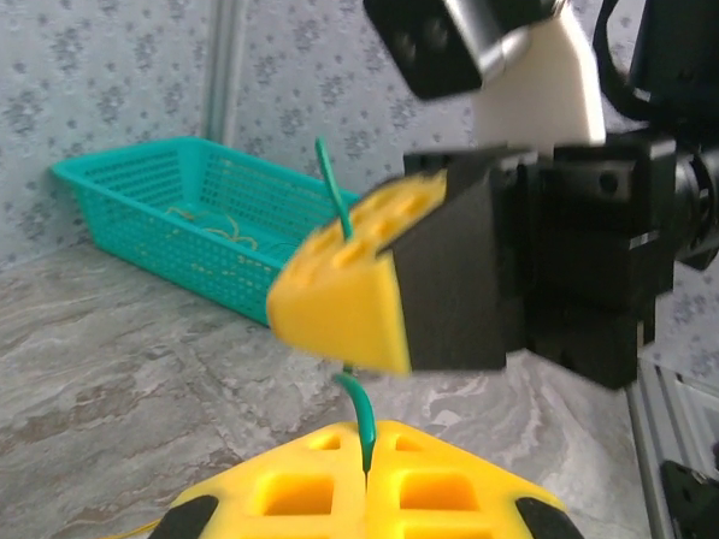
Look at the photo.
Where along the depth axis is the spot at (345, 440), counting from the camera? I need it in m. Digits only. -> 0.081
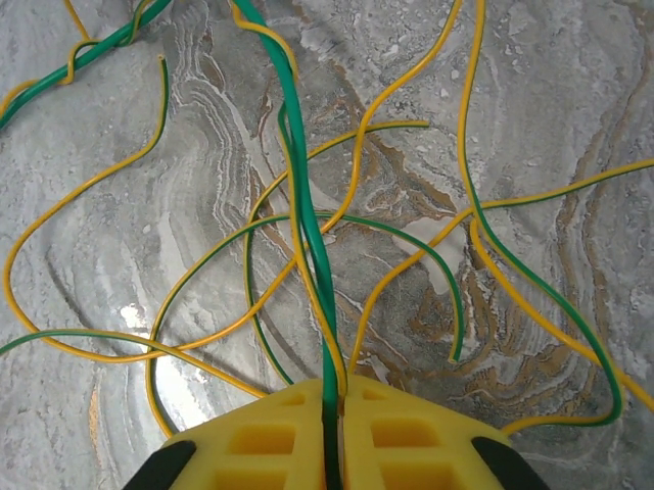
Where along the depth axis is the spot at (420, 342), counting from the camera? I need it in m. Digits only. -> 0.108
